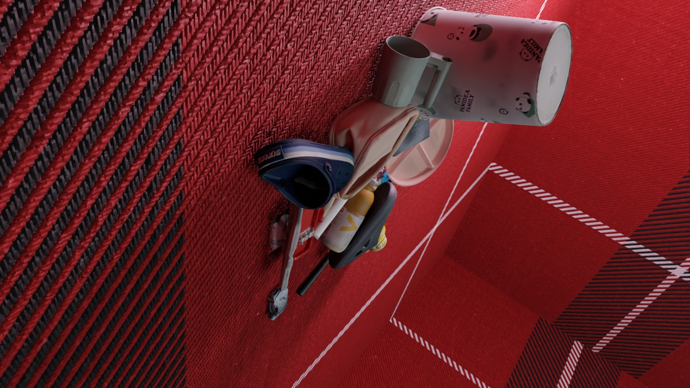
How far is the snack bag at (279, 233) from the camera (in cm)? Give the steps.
Edge pixels: (279, 214), (274, 256)
Physical span ≈ 7.8 cm
Apparent span = √((279 − 274)² + (256 − 214)²) = 42 px
Focal length ≈ 490 px
Distance from the camera = focal length × physical span / apparent span = 490 × 7.8 / 42 = 91.0 cm
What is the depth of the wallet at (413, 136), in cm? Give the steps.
Edge pixels: (420, 116), (394, 156)
Physical span ≈ 11.0 cm
Apparent span = √((420 − 394)² + (156 − 116)²) = 48 px
Distance from the camera = focal length × physical span / apparent span = 490 × 11.0 / 48 = 112.3 cm
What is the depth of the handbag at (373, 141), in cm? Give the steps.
Edge pixels: (411, 105), (342, 199)
Physical span ≈ 23.1 cm
Apparent span = √((411 − 342)² + (199 − 105)²) = 117 px
Distance from the camera = focal length × physical span / apparent span = 490 × 23.1 / 117 = 96.7 cm
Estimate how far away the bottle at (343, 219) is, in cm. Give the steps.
Edge pixels: (372, 188), (328, 248)
Physical span ≈ 17.3 cm
Apparent span = √((372 − 328)² + (248 − 188)²) = 74 px
Distance from the camera = focal length × physical span / apparent span = 490 × 17.3 / 74 = 114.6 cm
